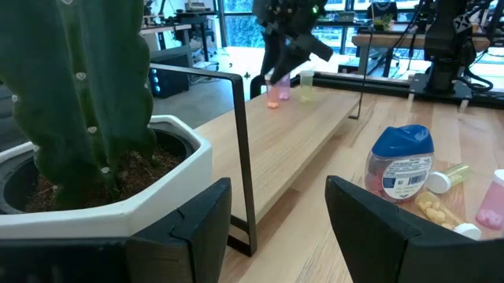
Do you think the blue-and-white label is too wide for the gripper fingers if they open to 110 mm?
No.
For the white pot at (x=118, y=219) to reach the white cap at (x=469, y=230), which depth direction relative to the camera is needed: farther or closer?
farther
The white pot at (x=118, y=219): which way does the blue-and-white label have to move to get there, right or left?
left
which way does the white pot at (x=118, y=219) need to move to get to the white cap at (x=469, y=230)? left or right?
right
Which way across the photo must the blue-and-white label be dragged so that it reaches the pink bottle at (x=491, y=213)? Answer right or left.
right
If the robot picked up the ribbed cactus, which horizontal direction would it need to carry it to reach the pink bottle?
right
